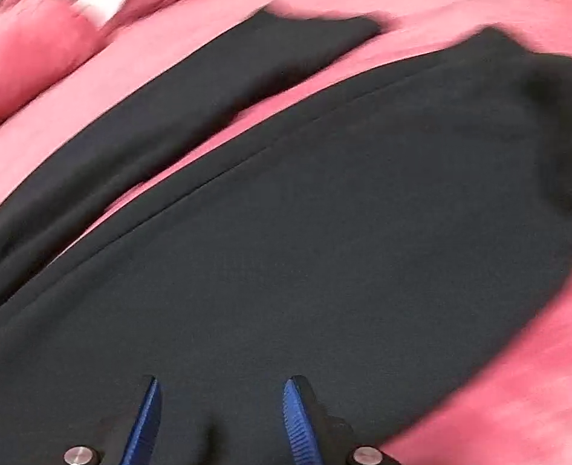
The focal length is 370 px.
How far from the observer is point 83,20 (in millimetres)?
866

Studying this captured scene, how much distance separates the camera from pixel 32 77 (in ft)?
2.598

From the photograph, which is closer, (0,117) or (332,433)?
(332,433)

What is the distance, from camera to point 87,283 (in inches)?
10.04

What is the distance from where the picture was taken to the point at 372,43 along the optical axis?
46.1 cm

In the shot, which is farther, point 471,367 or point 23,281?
point 23,281

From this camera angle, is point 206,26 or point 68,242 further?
point 206,26

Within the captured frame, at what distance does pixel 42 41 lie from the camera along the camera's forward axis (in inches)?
31.27

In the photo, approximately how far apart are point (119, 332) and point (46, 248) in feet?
0.442

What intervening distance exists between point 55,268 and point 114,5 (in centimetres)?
176.4

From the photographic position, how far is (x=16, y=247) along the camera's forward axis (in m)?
0.295

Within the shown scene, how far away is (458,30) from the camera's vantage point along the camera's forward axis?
47.5cm

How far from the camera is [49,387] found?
0.203 metres

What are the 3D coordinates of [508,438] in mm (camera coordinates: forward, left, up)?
(158, -131, -105)

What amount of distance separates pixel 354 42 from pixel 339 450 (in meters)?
0.476

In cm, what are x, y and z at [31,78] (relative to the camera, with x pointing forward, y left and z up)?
(79.2, 66.7, 45.8)

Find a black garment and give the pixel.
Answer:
(291, 239)

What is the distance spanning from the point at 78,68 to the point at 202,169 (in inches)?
35.09
